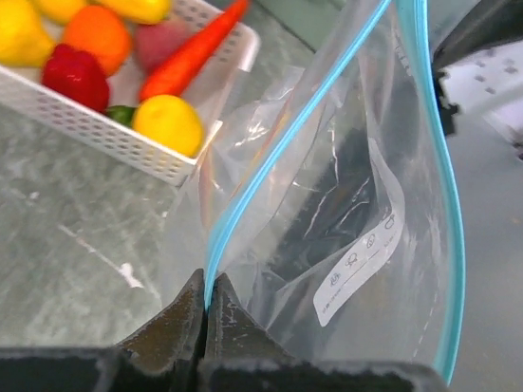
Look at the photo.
Treating the picture as a map oriented with north at the top, which is further south: the pinkish fruit at (x=161, y=37) or the lemon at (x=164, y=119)?
(A) the pinkish fruit
(B) the lemon
(B)
Looking from the camera, where would a wedge on the lemon stop it from drifting sideways into the red pepper at (x=72, y=76), left or right?
(A) right
(B) left
(B)
With a barrier placed midway between the lemon and the red pepper at (x=72, y=76), which side of it in the image, right or left, would the arm reach to grab the red pepper at (x=72, y=76)?
(A) right
(B) left
(B)
